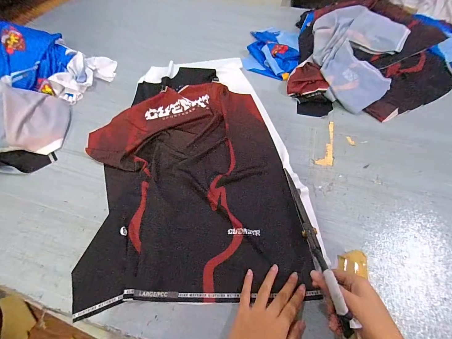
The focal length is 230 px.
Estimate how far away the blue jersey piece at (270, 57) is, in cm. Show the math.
Endpoints: (242, 59), (299, 59)
Real size ≈ 19.0 cm
Size in pixels = 299 − 242 = 57 px
Distance from the camera = focal length × real size ÷ size in pixels = 230 × 19.0 ÷ 57 = 76.7 cm
